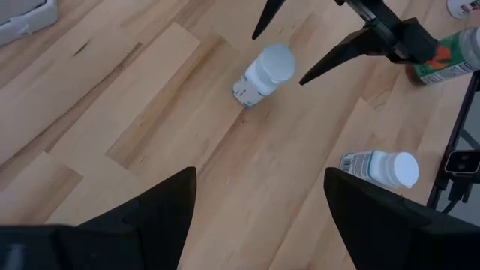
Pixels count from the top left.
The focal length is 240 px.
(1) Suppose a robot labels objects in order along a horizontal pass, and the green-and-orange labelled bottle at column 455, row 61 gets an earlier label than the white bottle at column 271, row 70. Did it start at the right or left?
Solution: Right.
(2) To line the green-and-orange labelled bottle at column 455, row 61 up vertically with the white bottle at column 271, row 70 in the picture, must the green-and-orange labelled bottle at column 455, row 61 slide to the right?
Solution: No.
